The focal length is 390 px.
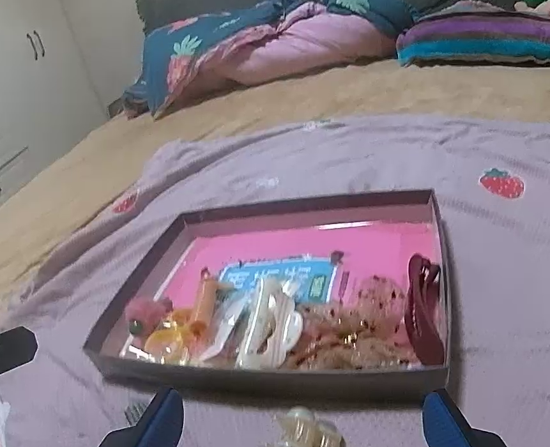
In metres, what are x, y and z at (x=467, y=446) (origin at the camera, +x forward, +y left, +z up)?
(0.073, -0.046, -0.051)

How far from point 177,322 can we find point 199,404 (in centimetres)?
9.0

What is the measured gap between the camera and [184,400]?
0.909 ft

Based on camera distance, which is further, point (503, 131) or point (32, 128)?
point (32, 128)

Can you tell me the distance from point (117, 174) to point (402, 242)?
0.759 meters

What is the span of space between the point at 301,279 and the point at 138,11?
2.443 m

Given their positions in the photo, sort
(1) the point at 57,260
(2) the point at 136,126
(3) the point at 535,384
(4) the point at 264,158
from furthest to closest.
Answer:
(2) the point at 136,126 > (4) the point at 264,158 > (1) the point at 57,260 > (3) the point at 535,384

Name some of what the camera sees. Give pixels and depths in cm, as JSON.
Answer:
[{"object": "pearl hair clip", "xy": [309, 439], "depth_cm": 19.6}, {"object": "pink floor", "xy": [264, 244], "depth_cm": 43.8}]

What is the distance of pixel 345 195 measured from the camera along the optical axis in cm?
41.8

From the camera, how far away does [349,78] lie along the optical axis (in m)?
1.082

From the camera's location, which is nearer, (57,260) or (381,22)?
(57,260)

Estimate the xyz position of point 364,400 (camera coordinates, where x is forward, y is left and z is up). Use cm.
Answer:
(23.4, -5.9, -11.5)

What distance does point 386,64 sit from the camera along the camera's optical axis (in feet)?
3.903

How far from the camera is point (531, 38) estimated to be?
34.60 inches

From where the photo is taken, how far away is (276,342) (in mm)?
266

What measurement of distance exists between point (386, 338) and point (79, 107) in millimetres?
2946

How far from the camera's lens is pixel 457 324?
269 millimetres

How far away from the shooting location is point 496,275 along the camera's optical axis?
0.298 metres
